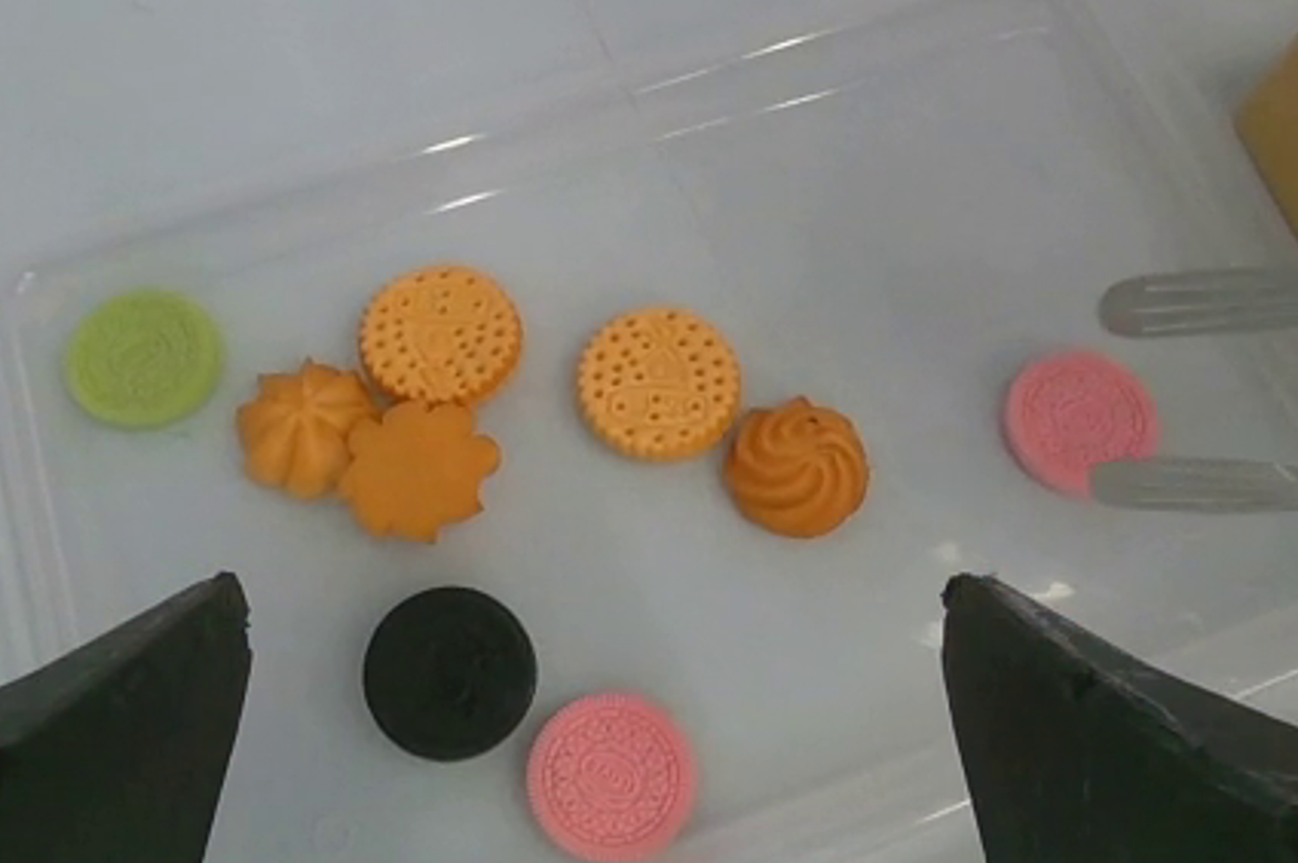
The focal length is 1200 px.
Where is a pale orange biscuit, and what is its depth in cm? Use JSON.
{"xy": [659, 384], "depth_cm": 35.0}
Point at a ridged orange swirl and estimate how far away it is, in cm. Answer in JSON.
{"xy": [794, 469], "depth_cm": 33.7}
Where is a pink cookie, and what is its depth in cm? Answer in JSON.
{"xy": [610, 775], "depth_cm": 31.3}
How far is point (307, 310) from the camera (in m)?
0.371
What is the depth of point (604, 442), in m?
0.345
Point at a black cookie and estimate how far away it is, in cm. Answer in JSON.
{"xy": [448, 662], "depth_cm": 31.6}
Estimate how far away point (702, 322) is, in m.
0.359
